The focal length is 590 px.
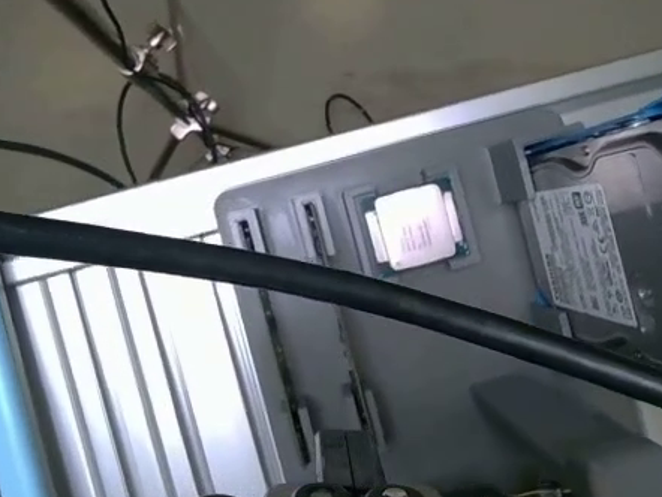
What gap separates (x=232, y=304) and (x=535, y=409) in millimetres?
171

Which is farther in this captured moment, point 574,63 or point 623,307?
point 574,63

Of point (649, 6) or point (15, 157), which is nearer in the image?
point (15, 157)

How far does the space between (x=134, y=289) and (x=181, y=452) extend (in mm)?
99

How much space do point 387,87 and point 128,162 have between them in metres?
0.541

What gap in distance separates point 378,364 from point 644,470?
6.11 inches

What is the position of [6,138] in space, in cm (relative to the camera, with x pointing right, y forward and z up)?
(-65.5, 114.5, 22.2)

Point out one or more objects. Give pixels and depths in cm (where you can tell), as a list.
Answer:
- tray (421, 372): 34.3 cm
- hard drive (616, 256): 25.0 cm
- processor chip (417, 225): 32.6 cm
- thick black cable (273, 273)

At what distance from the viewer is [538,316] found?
0.337 m

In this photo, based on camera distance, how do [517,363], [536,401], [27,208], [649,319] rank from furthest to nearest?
[27,208], [517,363], [536,401], [649,319]

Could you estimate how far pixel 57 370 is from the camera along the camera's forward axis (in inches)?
13.23

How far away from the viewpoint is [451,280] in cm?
34.3

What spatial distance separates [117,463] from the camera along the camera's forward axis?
0.339 m

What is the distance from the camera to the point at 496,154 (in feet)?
1.088

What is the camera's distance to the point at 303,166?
340mm

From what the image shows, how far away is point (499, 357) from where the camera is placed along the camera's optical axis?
1.135 feet

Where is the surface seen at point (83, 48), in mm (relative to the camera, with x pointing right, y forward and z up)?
(-505, 1157, 408)

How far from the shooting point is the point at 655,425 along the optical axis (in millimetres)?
362
